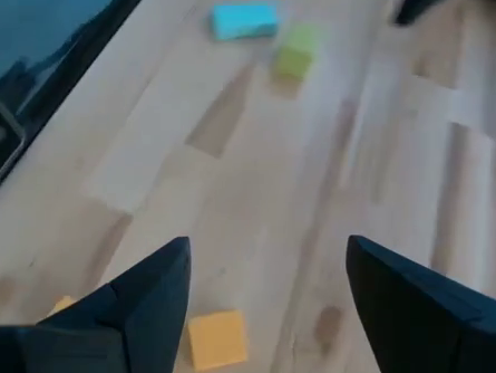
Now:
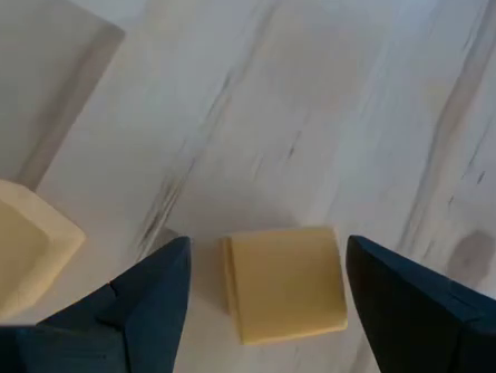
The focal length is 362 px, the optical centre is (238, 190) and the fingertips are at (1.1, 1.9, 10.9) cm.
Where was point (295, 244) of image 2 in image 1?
[220, 318]
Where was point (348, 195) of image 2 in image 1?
[254, 292]
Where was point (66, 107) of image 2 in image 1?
[103, 257]
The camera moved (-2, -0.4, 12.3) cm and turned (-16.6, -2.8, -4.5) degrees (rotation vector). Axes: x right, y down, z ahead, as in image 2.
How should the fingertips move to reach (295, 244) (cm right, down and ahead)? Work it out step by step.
Match in image 1: (220, 318)
Lens distortion: small
Without the rotation = (220, 318) rotated by (16.6, 2.8, 4.5) degrees = (233, 207)
Parallax in x = 233 − 295 = -62 px
Pixels from centre = 233 − 238 = -5 px
Depth = (focal length × move right − pixels from centre × move ahead) ÷ parallax = (362 × (-2) − (-5) × 12.3) ÷ (-62) = (-724 − (-61.5)) ÷ (-62) = -662.5 ÷ (-62) = 10.7 cm
Right of the camera = (x − centre x) × depth ÷ focal length = (295 − 238) × 10.7 ÷ 362 = 1.7 cm
Down from the camera = (y − centre y) × depth ÷ focal length = (244 − 190) × 10.7 ÷ 362 = 1.6 cm
Offset = (right, down, depth) − fingertips = (1.7, 1.6, 10.7) − (1.1, 1.9, 10.9) = (0.6, -0.3, -0.2) cm
Between the fingers? yes
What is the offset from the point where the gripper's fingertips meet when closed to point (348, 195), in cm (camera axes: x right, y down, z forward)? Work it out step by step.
Match in image 1: (254, 292)
Lens distortion: small
Without the rotation = (254, 292) rotated by (16.6, 2.8, 4.5) degrees = (267, 186)
Parallax in x = 267 − 348 = -81 px
Pixels from centre = 267 − 238 = 29 px
Depth = (focal length × move right − pixels from centre × move ahead) ÷ parallax = (362 × (-2) − 29 × 12.3) ÷ (-81) = (-724 − 356.7) ÷ (-81) = -1080.7 ÷ (-81) = 13.3 cm
Right of the camera = (x − centre x) × depth ÷ focal length = (348 − 238) × 13.3 ÷ 362 = 4.0 cm
Down from the camera = (y − centre y) × depth ÷ focal length = (195 − 190) × 13.3 ÷ 362 = 0.2 cm
Offset = (right, down, depth) − fingertips = (4.0, 0.2, 13.3) − (1.1, 1.9, 10.9) = (2.9, -1.7, 2.4) cm
Between the fingers? no
